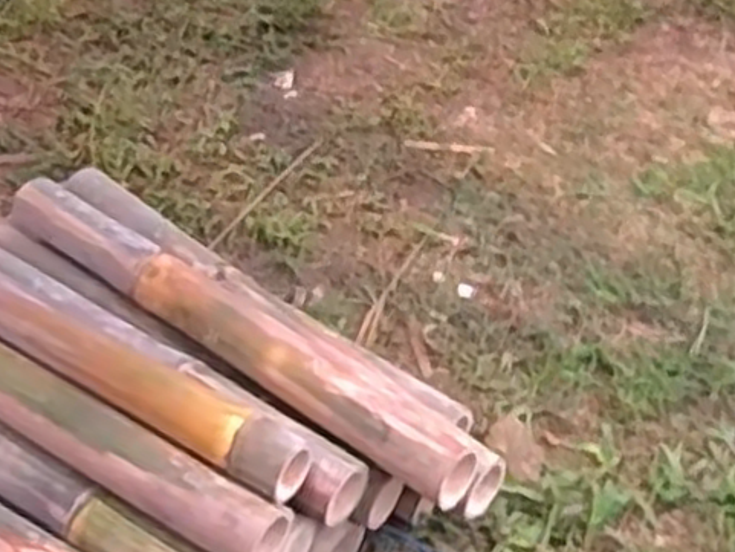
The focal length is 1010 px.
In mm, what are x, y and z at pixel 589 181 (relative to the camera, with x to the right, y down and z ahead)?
(304, -131, 1366)

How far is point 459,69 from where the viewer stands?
5.217 feet

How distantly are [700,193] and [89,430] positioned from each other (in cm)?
81.9

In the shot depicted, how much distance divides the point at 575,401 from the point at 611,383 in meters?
0.05

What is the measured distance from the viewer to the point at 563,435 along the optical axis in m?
1.07

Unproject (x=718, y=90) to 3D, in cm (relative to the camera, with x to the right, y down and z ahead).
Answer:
(54.5, -28.6, 152.2)

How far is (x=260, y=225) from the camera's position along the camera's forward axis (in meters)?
1.33

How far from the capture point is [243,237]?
1315 mm

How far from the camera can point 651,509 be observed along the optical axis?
3.322ft

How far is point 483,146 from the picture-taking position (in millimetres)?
1444

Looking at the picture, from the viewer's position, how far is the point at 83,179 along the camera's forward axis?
3.874 feet

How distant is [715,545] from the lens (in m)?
0.98

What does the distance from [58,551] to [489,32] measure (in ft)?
3.67

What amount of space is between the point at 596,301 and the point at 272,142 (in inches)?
21.10

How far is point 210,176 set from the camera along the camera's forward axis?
1416 millimetres

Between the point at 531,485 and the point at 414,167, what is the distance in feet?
1.74

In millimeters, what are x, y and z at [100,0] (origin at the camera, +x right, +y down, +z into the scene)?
(-484, -503, 1813)
